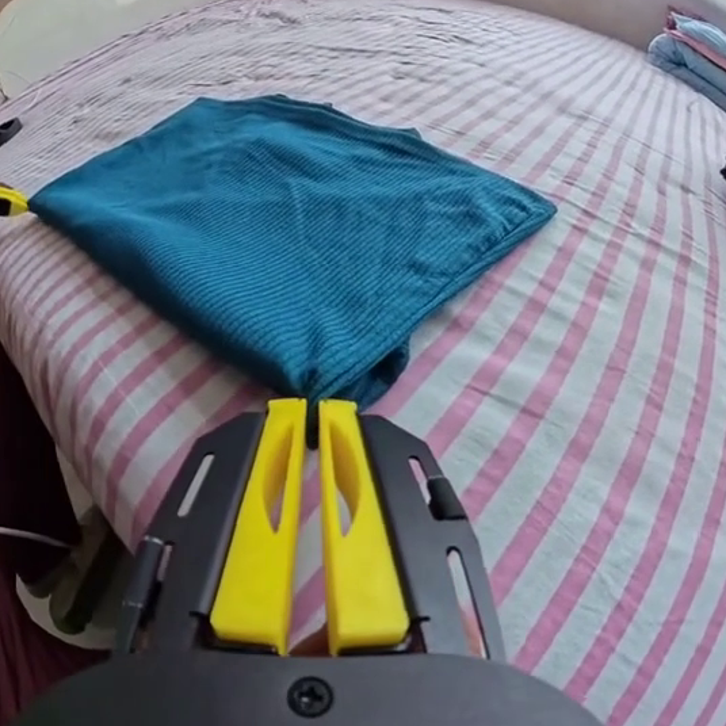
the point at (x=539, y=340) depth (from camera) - 278 millimetres
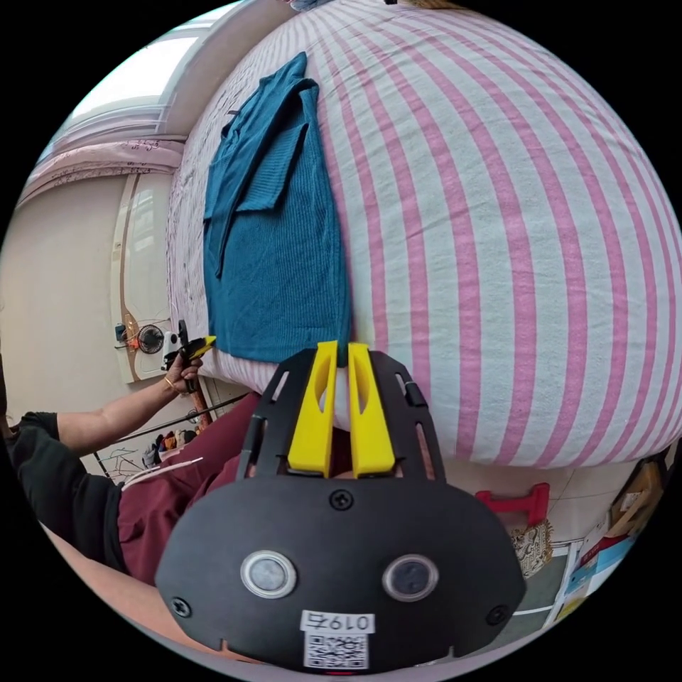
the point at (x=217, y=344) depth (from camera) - 535 millimetres
